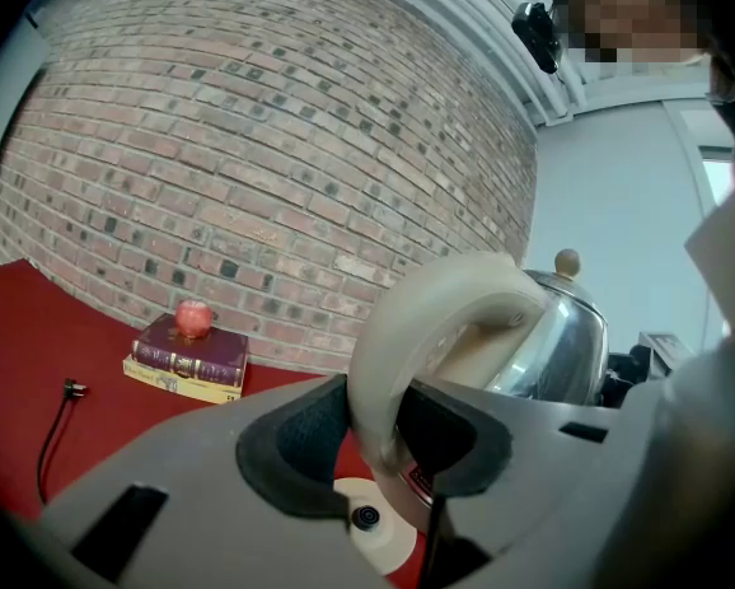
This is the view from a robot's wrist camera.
true distance the surface at (302, 111) to the surface at (246, 182): 25 cm.
depth at the surface at (393, 325): 7 cm.
farther one between the surface at (410, 266) and the surface at (375, 188): The surface at (410, 266).
